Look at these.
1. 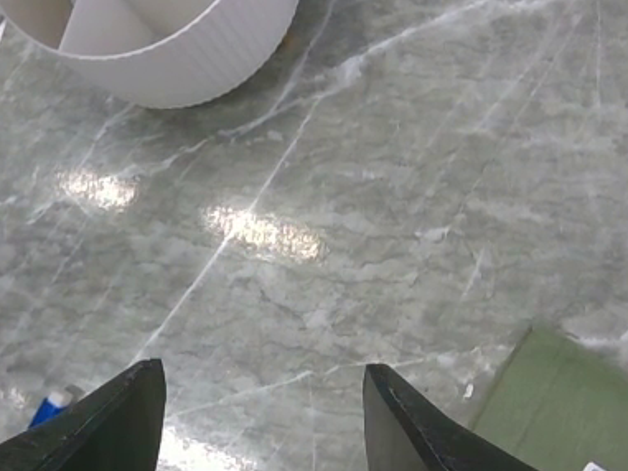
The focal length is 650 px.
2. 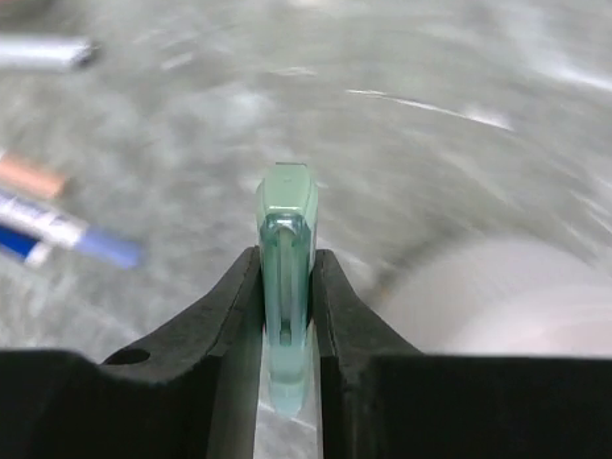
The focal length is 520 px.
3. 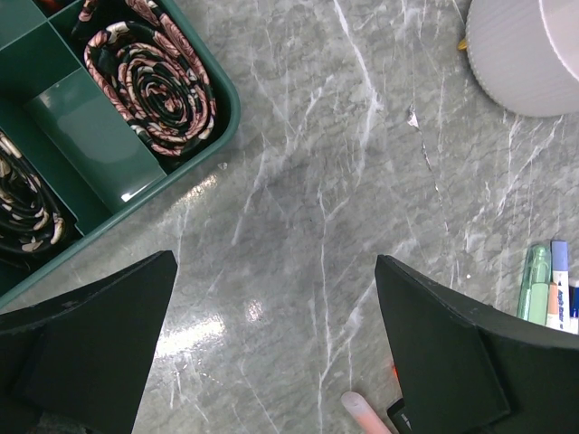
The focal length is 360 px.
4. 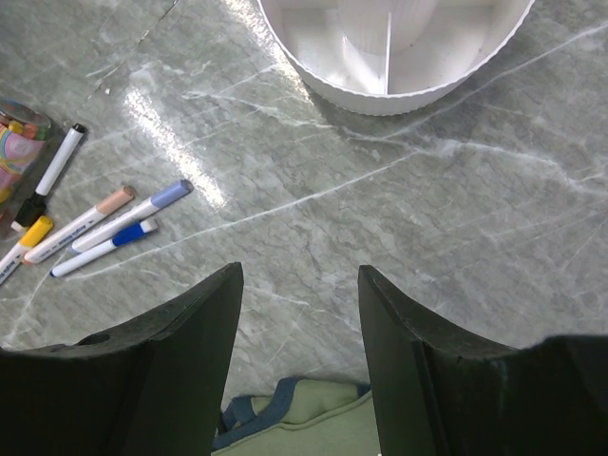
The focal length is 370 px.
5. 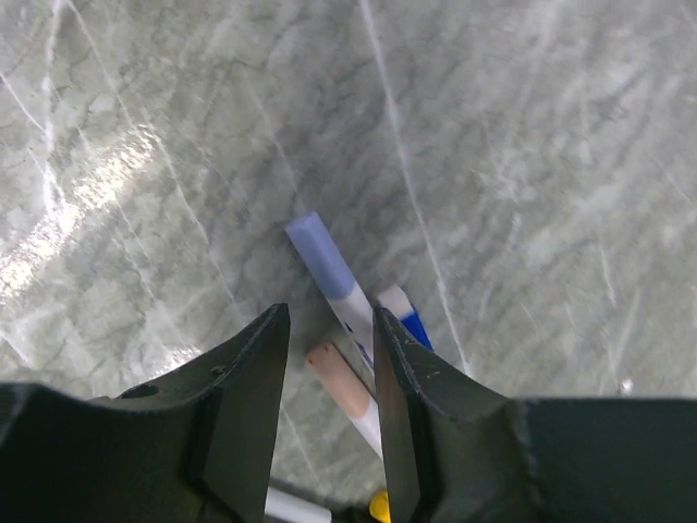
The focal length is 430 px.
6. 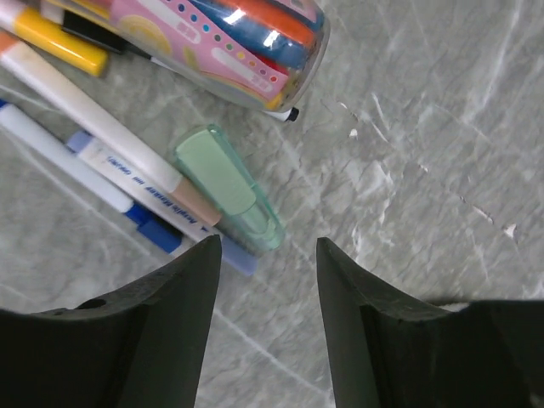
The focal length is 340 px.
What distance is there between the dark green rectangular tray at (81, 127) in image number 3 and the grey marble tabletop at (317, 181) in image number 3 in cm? Around 19.3 centimeters.
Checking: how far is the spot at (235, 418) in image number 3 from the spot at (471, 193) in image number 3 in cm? Roughly 30.3 centimeters in a straight line.
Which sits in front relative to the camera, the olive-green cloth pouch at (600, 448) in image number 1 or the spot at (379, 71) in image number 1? The olive-green cloth pouch at (600, 448) in image number 1, by the look of it.
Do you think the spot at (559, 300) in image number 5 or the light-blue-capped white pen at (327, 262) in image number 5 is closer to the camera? Closer: the light-blue-capped white pen at (327, 262) in image number 5
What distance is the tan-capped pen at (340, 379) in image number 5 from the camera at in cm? Somewhere near 16.5 centimeters.
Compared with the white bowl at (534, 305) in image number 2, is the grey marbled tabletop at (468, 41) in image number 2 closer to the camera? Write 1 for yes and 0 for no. 0
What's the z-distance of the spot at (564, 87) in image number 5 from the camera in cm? About 15.7 centimeters.
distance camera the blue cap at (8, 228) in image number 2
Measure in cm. The camera is 25.5 centimeters from the blue cap at (8, 228) in image number 2.
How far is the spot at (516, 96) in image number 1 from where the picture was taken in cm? Looks like 35.1 centimeters.
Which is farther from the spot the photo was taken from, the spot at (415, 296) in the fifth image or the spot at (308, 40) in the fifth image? The spot at (415, 296) in the fifth image lies farther out.
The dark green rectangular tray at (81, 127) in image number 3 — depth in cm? Its depth is about 27.1 centimeters.
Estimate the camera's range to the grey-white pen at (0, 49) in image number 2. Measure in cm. The grey-white pen at (0, 49) in image number 2 sits about 22.9 centimeters away.
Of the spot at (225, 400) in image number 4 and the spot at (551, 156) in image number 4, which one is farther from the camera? The spot at (225, 400) in image number 4, I'd say.
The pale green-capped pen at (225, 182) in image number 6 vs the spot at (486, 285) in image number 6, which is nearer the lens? It's the pale green-capped pen at (225, 182) in image number 6.
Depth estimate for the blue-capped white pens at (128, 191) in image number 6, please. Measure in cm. About 16.8 centimeters.
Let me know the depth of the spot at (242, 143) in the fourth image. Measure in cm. About 30.5 centimeters from the camera.
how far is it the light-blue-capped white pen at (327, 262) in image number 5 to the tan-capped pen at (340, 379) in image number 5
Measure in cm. Roughly 5.0 centimeters.
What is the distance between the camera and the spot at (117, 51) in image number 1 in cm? That's 33.4 centimeters.
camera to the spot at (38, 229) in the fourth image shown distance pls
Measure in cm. Somewhere near 32.9 centimeters.
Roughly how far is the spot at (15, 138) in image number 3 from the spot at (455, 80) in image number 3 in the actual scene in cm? It's about 35.0 centimeters.
